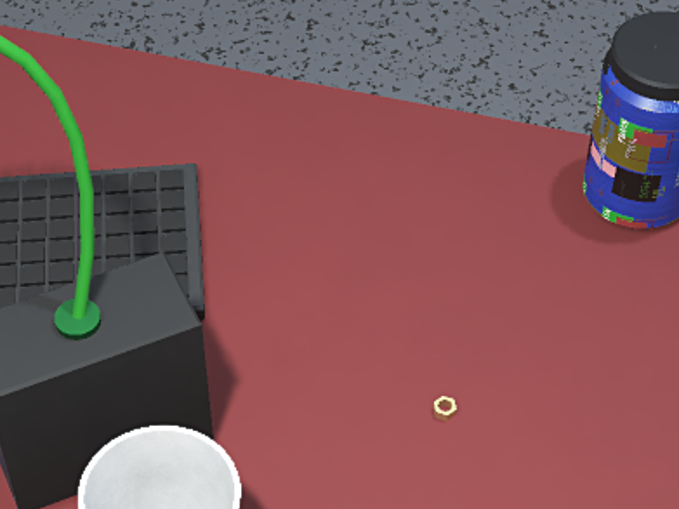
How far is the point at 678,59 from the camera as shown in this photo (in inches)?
42.27

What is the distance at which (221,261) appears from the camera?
1.146 m

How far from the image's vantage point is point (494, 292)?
1129 mm

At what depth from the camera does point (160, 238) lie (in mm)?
1140

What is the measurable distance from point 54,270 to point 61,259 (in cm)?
1.0

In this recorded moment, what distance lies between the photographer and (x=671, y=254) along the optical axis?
1.150 m

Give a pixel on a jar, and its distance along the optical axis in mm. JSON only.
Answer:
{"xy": [653, 118], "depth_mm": 1078}

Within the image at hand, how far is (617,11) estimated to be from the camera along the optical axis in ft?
8.687

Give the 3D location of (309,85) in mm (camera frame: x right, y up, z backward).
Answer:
(-22, 123, -1252)

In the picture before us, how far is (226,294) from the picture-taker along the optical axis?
3.701ft

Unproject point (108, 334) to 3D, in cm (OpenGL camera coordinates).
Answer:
(-13.0, -4.5, -94.9)

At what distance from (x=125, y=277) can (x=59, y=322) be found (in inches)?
1.98

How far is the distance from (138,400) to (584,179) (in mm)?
367

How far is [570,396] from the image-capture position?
1.076 metres
